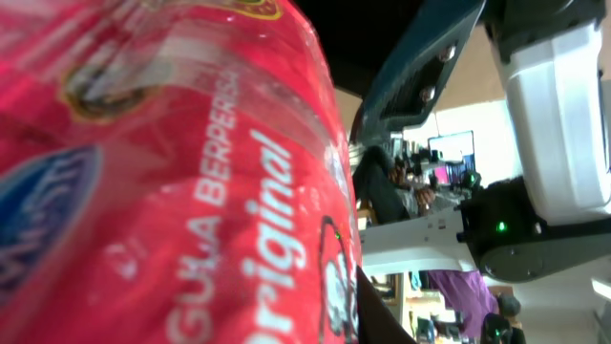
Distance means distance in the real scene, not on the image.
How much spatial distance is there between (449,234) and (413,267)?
0.060m

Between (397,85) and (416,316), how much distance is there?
6.678 ft

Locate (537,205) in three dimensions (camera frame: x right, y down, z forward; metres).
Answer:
(0.221, 0.032, 0.295)

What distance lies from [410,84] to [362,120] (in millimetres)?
51

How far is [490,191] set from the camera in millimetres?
355

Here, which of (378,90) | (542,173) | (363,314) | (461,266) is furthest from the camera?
(461,266)

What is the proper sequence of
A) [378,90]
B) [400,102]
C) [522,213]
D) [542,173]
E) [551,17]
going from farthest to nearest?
[522,213] > [542,173] > [551,17] > [400,102] > [378,90]

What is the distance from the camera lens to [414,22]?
0.126 meters

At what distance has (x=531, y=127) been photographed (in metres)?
0.248

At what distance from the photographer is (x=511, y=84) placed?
0.230 m

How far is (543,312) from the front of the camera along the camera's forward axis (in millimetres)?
2890

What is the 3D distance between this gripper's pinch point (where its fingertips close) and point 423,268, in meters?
0.326

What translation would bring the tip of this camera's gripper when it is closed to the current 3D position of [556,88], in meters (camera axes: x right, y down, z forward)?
(0.182, -0.095, 0.129)

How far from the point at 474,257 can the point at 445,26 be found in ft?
0.945

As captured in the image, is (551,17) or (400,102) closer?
(400,102)

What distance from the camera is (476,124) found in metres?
2.705

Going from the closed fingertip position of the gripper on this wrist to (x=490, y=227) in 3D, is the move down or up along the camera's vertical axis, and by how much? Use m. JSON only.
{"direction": "down", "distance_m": 0.026}

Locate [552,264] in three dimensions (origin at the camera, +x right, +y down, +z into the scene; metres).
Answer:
(0.241, 0.091, 0.302)

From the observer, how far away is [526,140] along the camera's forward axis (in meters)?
0.257

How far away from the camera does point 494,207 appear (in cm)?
34.1

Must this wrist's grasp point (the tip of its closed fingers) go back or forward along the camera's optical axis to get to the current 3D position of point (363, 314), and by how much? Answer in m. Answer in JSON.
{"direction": "back", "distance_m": 0.031}

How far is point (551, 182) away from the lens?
27.3cm

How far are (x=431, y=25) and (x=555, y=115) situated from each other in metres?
0.180

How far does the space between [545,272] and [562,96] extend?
0.186 m

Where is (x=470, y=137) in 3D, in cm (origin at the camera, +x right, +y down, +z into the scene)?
(141.5, -30.7, 268.9)

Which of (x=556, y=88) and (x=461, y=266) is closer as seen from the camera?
(x=556, y=88)

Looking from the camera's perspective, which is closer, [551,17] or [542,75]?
[551,17]
